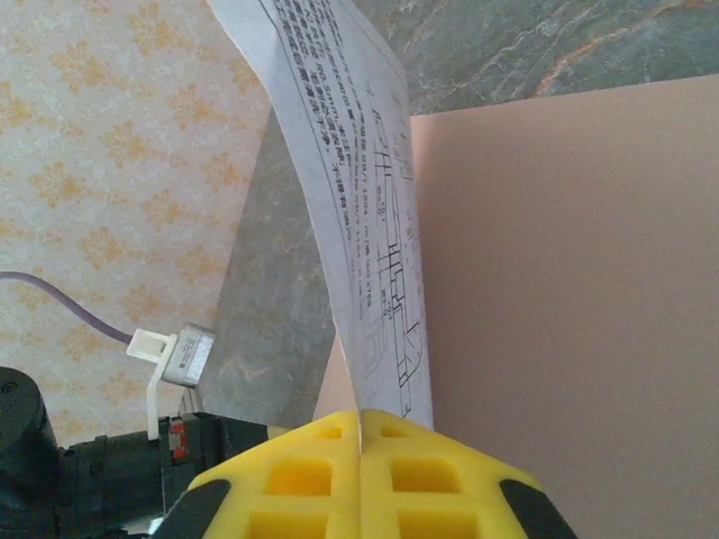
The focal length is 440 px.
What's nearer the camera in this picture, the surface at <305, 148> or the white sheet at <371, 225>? The surface at <305, 148>.
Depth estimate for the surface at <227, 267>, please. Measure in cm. 67.4 centimeters.
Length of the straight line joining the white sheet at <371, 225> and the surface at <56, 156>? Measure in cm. 58.4 centimeters.
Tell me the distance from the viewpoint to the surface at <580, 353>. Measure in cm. 16.2 centimeters.
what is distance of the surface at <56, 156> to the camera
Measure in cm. 53.2 centimeters.
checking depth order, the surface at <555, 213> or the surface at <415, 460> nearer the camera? The surface at <415, 460>.
